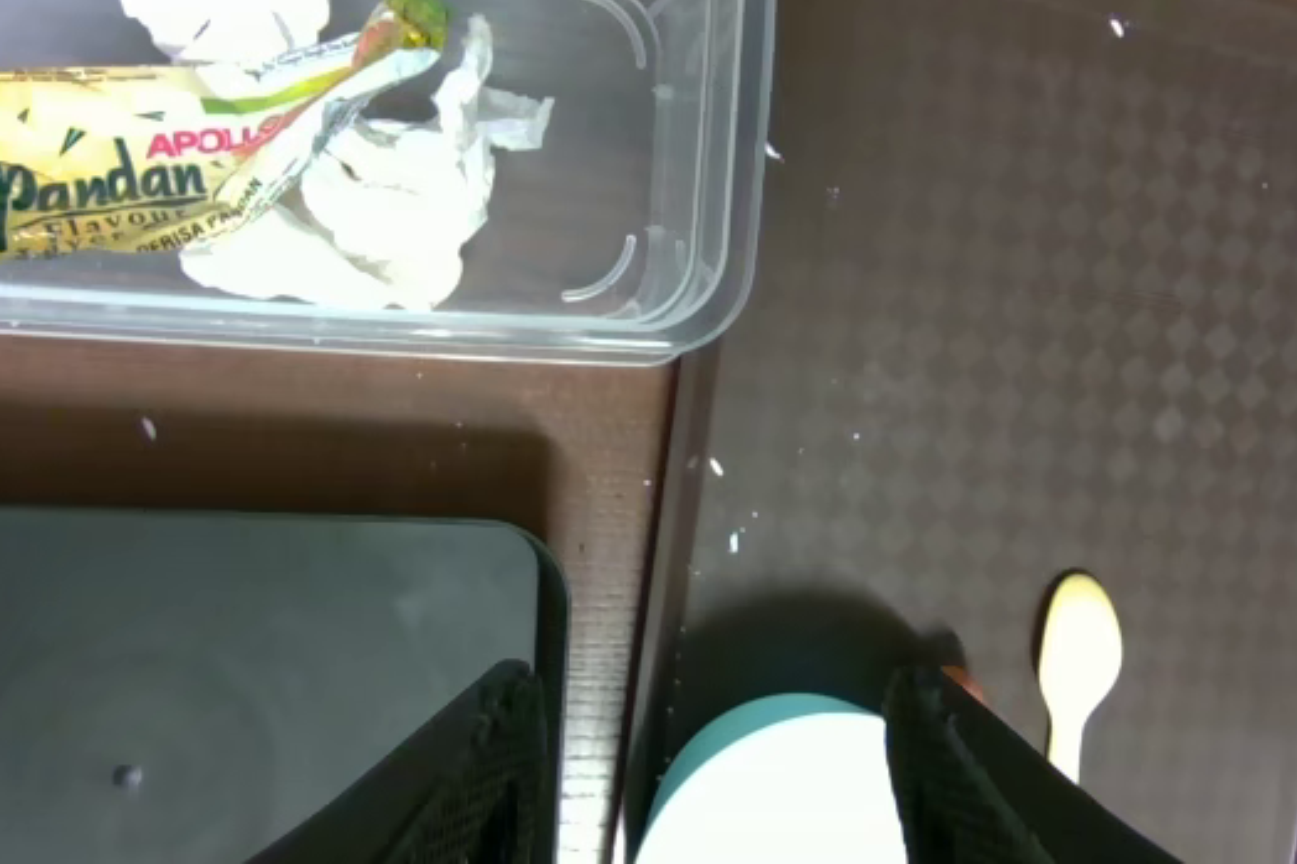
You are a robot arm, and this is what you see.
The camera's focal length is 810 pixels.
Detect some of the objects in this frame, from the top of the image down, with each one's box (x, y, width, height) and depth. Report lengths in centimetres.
- crumpled white tissue: [299, 17, 255, 292], 21.6 cm
- crumpled white tissue: [181, 205, 213, 104], 20.6 cm
- cream plastic spoon: [1037, 574, 87, 208], 30.6 cm

